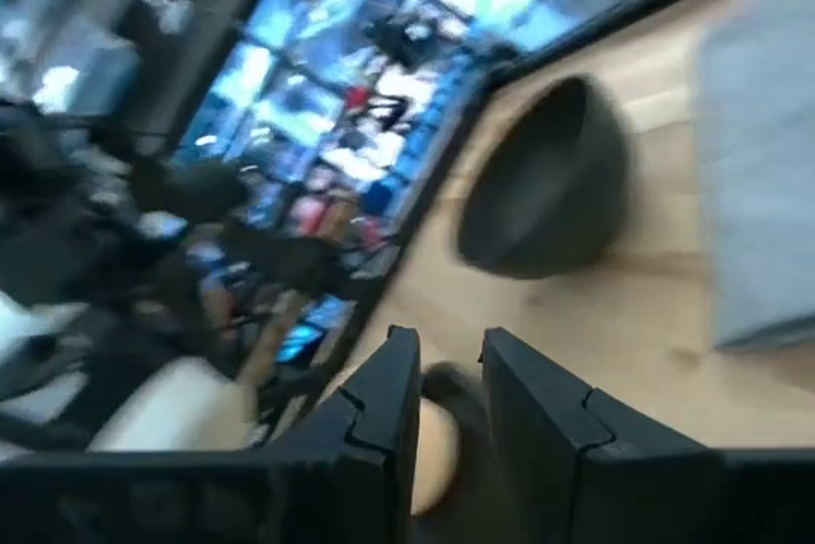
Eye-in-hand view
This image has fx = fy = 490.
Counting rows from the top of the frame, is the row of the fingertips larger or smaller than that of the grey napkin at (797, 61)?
larger
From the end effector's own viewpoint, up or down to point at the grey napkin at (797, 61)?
up
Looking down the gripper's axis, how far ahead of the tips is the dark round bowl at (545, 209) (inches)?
about 6.7 inches
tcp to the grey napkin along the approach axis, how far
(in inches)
about 7.1 inches
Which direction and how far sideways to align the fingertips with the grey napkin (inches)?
7.4 inches to the right
